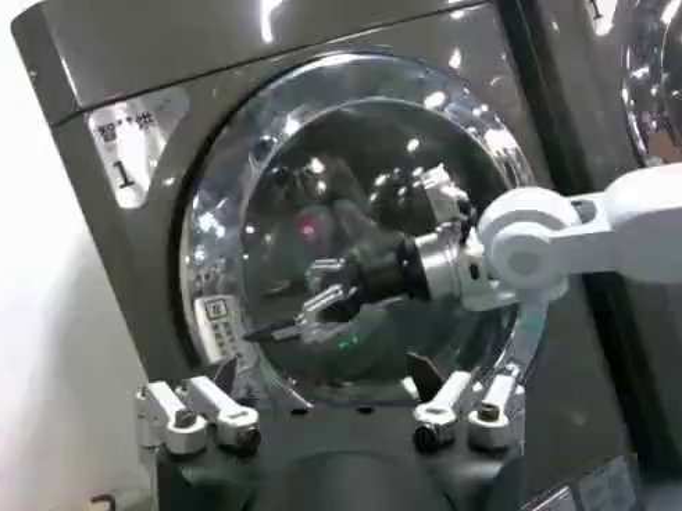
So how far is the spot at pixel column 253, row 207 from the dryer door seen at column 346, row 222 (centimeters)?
Roughly 12.5 centimeters
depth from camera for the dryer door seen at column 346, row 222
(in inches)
Roughly 24.4 inches
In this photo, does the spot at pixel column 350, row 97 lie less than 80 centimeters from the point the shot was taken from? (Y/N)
Y
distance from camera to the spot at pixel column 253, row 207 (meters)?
Roughly 0.587 meters
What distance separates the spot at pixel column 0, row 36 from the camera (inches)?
Roughly 44.2 inches
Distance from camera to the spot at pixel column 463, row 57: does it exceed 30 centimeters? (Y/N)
Y
